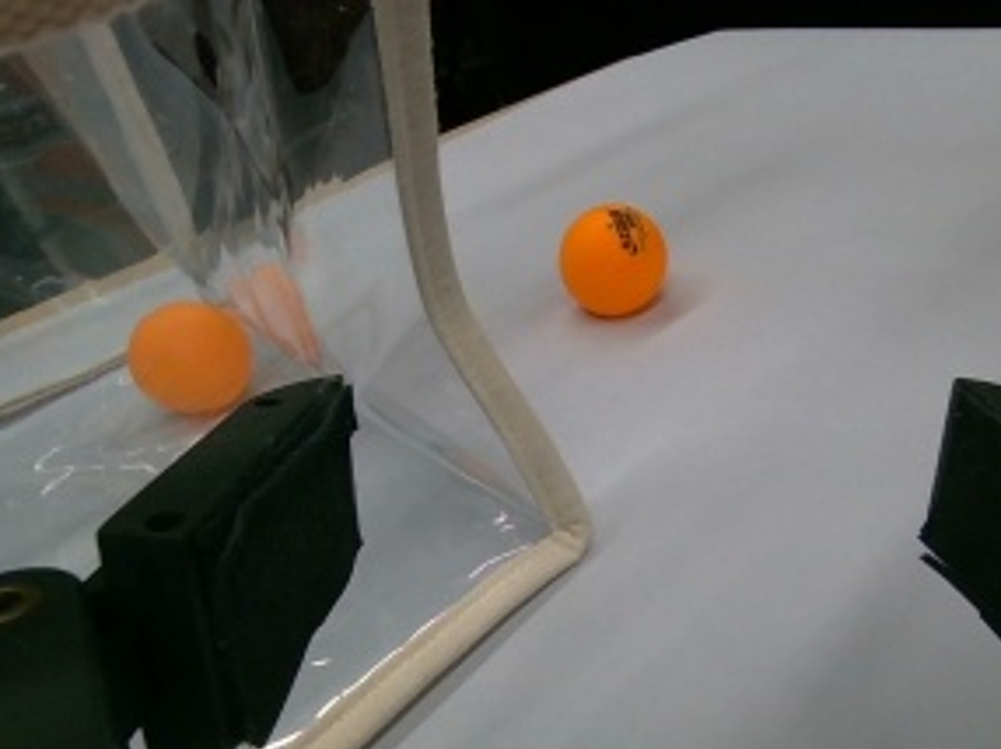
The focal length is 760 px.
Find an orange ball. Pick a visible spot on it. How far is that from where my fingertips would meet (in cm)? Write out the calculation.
Where the fingertips would meet: pixel (659, 433), depth ≈ 11.2 cm
Orange ball: pixel (187, 341), depth ≈ 26.0 cm
Ahead = object depth − fingertip depth = 26.0 − 11.2 = 14.8 cm
Right of the fingertips ≈ -14.9 cm
Down from the fingertips ≈ -2.9 cm
Distance = √(ahead² + right² + down²) = √(14.8² + (-14.9)² + (-2.9)²) = 21.2 cm
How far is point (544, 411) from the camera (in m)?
0.245
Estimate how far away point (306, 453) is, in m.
0.089
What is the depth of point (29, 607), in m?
0.066
